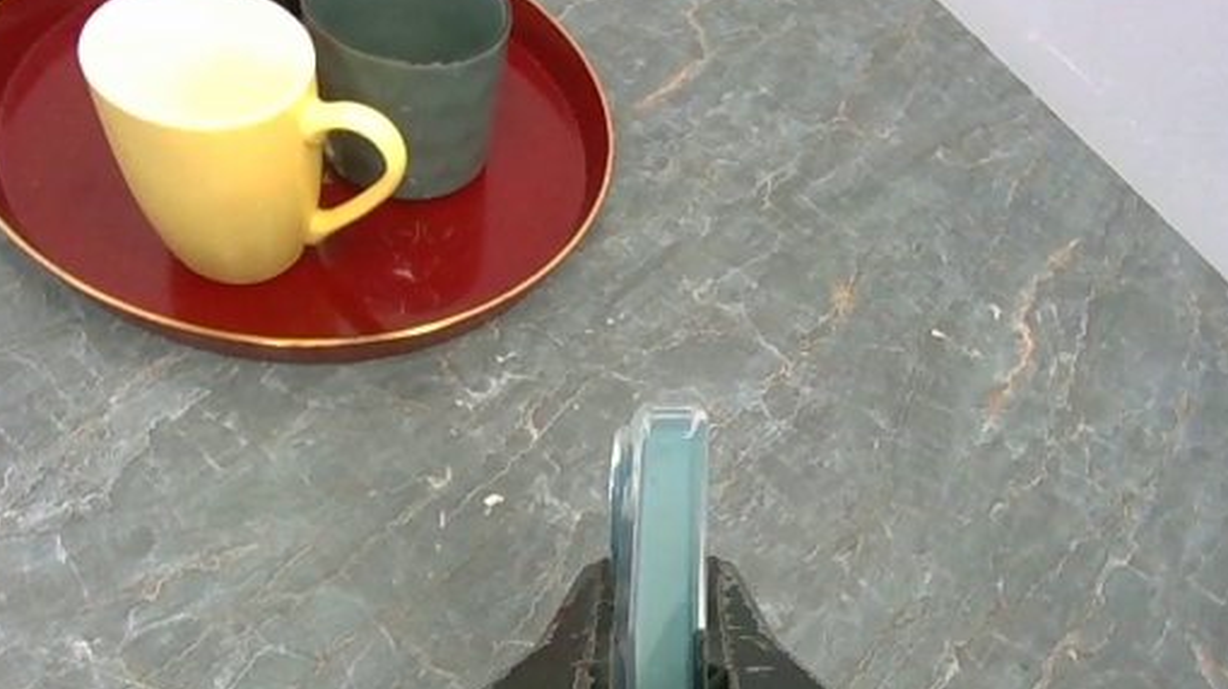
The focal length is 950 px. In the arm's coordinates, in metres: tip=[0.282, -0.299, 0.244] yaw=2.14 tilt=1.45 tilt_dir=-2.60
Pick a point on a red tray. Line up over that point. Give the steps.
Red tray: pixel (417, 273)
Where the gripper would land: (665, 588)
Gap right in the picture ≈ -0.073 m
Gap up in the picture ≈ 0.258 m
Picture right, in the arm's axes = (cos(yaw), sin(yaw)) = (cos(2.14), sin(2.14)) = (-0.539, 0.842)
Picture up, in the arm's axes = (-sin(yaw), cos(yaw)) = (-0.842, -0.539)
Move = gap right · picture right + gap up · picture up = -0.073 · (-0.539, 0.842) + 0.258 · (-0.842, -0.539) = (-0.178, -0.201) m
Goal = tip + move = (0.282, -0.299) + (-0.178, -0.201) = (0.104, -0.500) m
Distance to move = √((-0.178)² + (-0.201)²) = 0.268 m
Lined up to begin with (within 0.02 m)? 0.268 ≥ 0.02, so no
